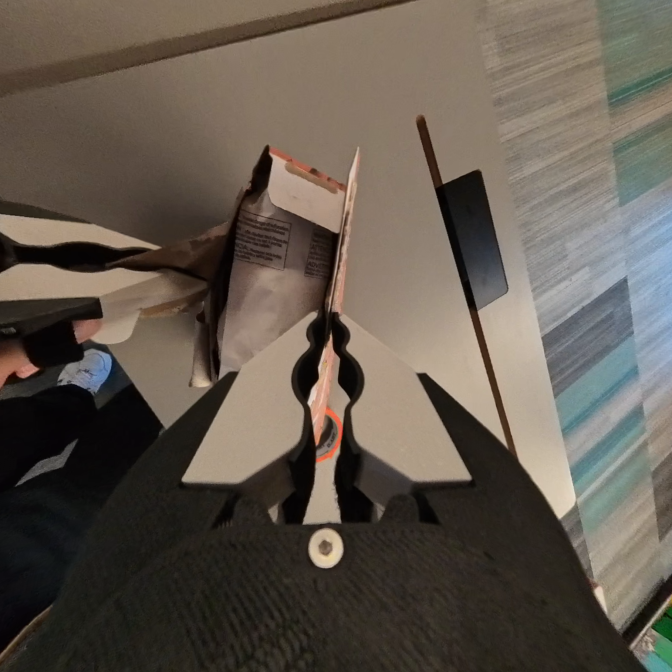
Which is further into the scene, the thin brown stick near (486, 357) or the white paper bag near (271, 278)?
thin brown stick
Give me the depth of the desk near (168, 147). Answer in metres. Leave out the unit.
0.39
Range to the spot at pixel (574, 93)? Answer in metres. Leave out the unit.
1.70
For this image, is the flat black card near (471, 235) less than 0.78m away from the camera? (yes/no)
yes
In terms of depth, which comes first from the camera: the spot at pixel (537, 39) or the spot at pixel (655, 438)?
spot at pixel (537, 39)
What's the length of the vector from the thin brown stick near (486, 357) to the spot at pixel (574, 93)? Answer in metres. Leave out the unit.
1.99
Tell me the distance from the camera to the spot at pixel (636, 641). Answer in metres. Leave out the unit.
2.74
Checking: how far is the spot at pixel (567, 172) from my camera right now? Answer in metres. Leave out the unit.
1.76
